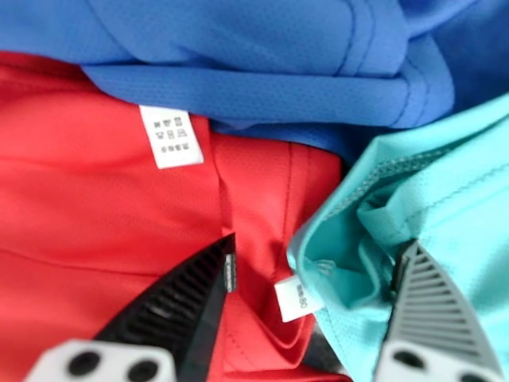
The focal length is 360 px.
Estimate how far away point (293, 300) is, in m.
0.122
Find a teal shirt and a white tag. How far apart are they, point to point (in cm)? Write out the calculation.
Teal shirt: pixel (430, 183), depth ≈ 10.6 cm
White tag: pixel (173, 142), depth ≈ 9.7 cm
Offset in the image plane ≈ 7.5 cm
Depth offset = 10.6 - 9.7 = 0.9 cm
Straight-line distance = sqrt(offset in the image plane^2 + depth offset^2) = sqrt(7.5^2 + 0.9^2) = 7.6 cm
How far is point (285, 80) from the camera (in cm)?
9.1
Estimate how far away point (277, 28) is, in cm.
8.4
